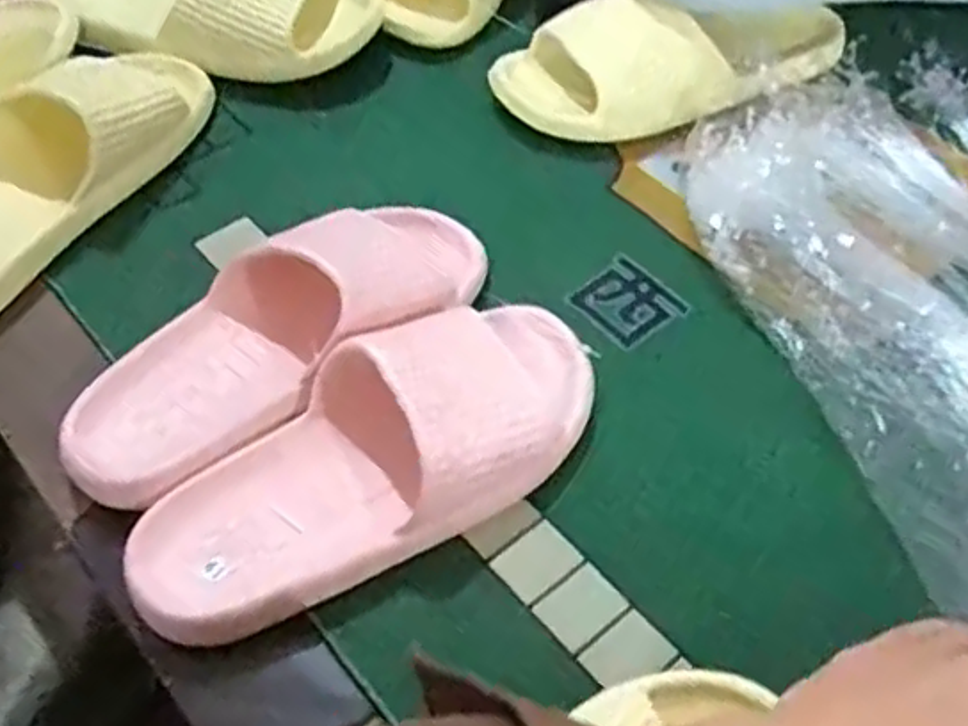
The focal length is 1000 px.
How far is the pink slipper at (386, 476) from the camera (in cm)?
49.1
